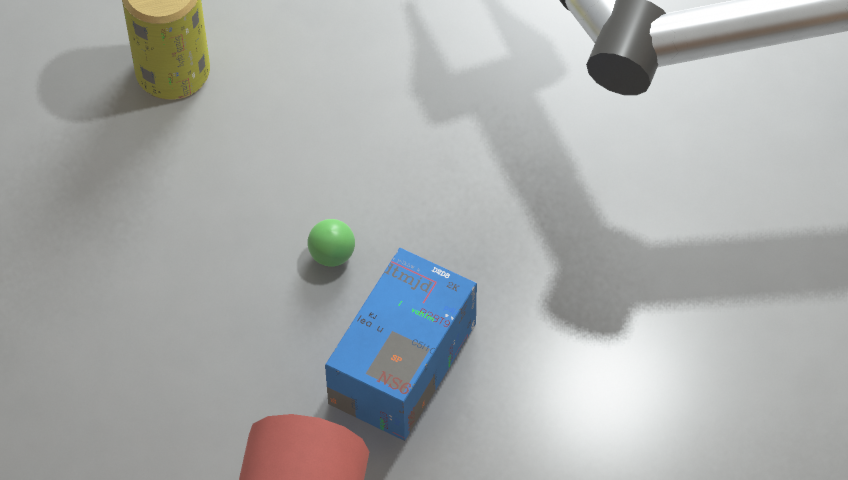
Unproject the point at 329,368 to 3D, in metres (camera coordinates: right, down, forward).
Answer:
(-0.075, 0.102, 2.058)

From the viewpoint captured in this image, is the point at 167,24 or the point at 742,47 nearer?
the point at 742,47

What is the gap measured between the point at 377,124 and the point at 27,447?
0.42 m

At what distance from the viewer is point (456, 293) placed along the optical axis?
2.09 m

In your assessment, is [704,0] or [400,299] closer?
[400,299]

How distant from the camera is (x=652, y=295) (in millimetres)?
2166

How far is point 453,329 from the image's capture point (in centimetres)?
208.9

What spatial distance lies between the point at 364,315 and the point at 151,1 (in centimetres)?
33.1

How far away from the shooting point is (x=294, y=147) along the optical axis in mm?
2244

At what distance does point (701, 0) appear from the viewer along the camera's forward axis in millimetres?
2322

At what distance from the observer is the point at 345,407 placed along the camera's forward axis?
2.10 m

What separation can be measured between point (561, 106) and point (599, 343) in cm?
23.7

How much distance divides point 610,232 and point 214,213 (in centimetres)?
33.7

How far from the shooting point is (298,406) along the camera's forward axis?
211.5 centimetres

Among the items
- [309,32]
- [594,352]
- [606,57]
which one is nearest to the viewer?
[606,57]

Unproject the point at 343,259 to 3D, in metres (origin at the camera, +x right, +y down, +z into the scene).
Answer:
(-0.067, 0.016, 2.162)

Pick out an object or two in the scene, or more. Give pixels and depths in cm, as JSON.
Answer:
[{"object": "box", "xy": [401, 343], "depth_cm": 206.6}]

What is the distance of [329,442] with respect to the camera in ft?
5.19
